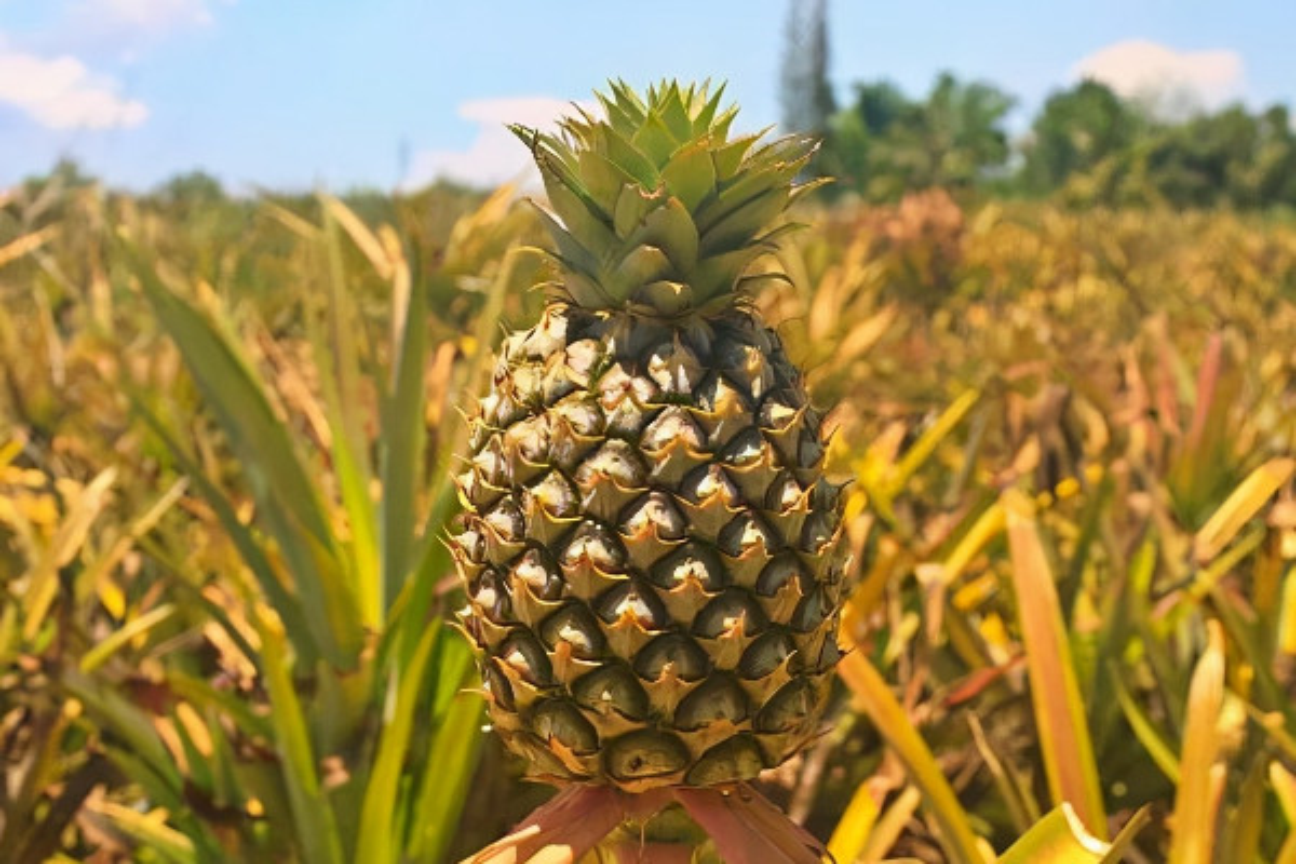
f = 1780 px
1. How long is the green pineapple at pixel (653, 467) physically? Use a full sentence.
End to end, the green pineapple at pixel (653, 467) spans about 0.257 meters.
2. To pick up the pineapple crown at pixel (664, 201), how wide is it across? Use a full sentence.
The real width of the pineapple crown at pixel (664, 201) is roughly 0.107 meters.
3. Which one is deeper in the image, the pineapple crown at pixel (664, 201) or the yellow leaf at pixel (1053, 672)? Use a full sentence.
Between the yellow leaf at pixel (1053, 672) and the pineapple crown at pixel (664, 201), the object deeper in the scene is the yellow leaf.
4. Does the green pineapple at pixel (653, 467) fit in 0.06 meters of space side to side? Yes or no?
no
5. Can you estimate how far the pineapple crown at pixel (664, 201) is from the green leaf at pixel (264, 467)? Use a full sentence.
As the crow flies, the green leaf at pixel (264, 467) to the pineapple crown at pixel (664, 201) is 0.332 meters.
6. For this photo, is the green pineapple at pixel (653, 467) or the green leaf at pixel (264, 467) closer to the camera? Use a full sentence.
Weighing the green pineapple at pixel (653, 467) against the green leaf at pixel (264, 467) for camera distance, the nearer is the green pineapple.
